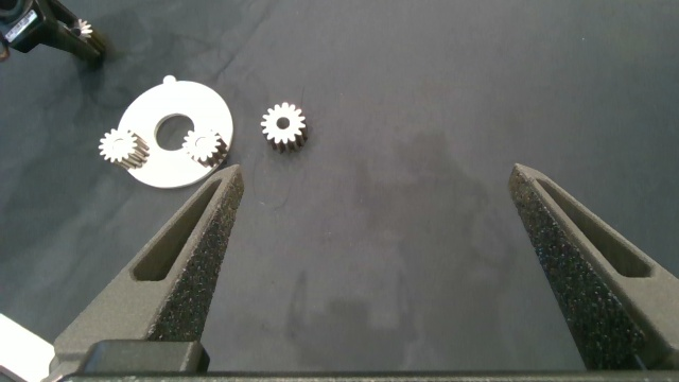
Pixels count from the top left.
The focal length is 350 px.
With the camera turning rightward, would whatever is at the centre of the current view leave the shot earlier or later than the white disc?
=> later
If you push the white disc toward the centre of the photo, on which side of it are you, left or right?
=> left
